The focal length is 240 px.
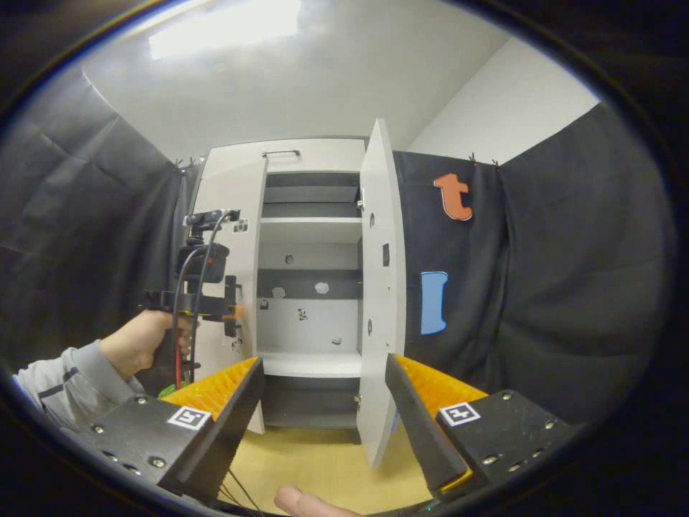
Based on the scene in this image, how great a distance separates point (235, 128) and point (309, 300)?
2474 mm

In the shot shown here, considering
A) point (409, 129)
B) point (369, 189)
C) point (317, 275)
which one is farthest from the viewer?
point (409, 129)

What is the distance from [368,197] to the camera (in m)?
0.513

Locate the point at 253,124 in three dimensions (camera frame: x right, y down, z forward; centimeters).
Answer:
(-98.3, -174.8, 204.9)

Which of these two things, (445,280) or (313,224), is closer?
(313,224)

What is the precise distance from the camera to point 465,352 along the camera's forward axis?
898 millimetres

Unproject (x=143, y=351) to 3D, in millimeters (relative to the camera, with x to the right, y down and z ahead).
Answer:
(-259, 138, 188)

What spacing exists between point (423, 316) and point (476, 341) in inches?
13.43

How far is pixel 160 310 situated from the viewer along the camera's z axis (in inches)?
8.93

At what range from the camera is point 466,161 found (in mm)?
1168

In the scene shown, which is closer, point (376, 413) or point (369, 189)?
point (376, 413)

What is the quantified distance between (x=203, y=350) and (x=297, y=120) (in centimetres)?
266.0

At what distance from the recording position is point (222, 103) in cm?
158.9

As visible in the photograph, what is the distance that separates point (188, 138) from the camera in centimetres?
192.2

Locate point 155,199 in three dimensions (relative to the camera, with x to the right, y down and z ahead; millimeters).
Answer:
(-954, -358, 842)

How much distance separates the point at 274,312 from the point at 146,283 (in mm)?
648

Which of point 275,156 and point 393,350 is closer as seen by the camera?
point 393,350

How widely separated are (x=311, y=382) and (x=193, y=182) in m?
1.291

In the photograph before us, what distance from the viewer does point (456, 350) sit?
35.35 inches

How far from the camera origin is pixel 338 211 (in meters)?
0.909

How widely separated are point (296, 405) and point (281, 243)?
68.7 centimetres

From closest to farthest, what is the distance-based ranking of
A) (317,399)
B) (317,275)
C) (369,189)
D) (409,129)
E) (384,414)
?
(384,414)
(369,189)
(317,399)
(317,275)
(409,129)

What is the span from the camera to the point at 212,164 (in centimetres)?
60.6
